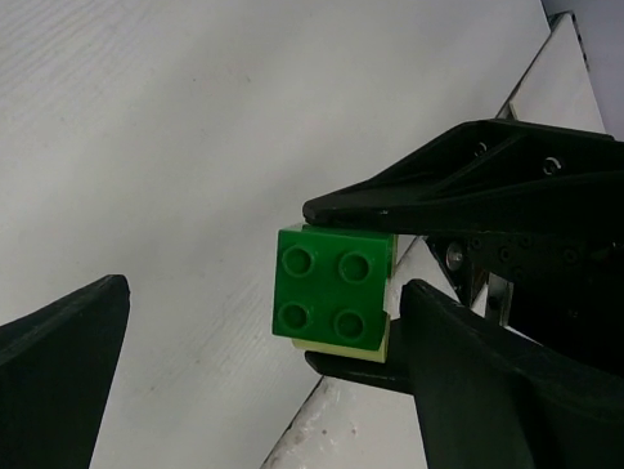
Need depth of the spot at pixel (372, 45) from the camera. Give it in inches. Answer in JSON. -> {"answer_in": 16.8}
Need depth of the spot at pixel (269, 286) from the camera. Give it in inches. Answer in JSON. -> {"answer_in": 14.8}
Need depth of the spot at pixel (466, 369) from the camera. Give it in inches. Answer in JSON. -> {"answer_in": 3.9}
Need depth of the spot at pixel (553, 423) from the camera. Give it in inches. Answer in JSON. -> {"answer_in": 2.7}
